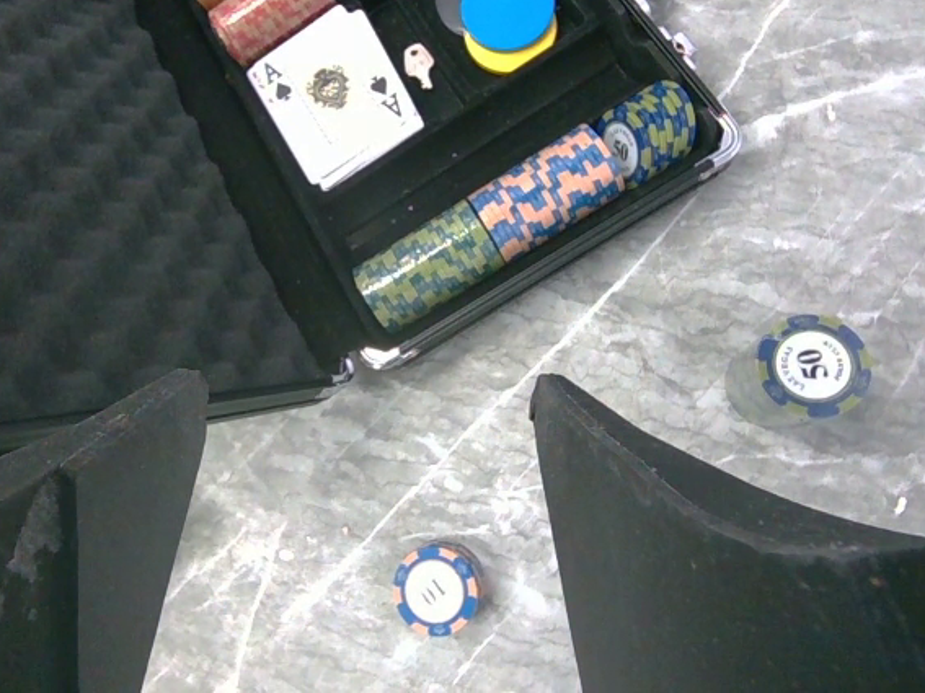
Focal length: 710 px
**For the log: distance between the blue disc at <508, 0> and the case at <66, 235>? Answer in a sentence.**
The straight-line distance between the blue disc at <508, 0> and the case at <66, 235> is 25.7 centimeters.

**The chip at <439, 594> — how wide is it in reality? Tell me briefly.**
In reality, the chip at <439, 594> is 4.2 centimeters wide.

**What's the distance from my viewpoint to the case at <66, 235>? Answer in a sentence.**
As far as I can tell, the case at <66, 235> is 28.3 centimeters from the camera.

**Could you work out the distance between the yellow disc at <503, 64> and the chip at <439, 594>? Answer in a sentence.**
Going straight from the yellow disc at <503, 64> to the chip at <439, 594> covers 27.4 centimeters.

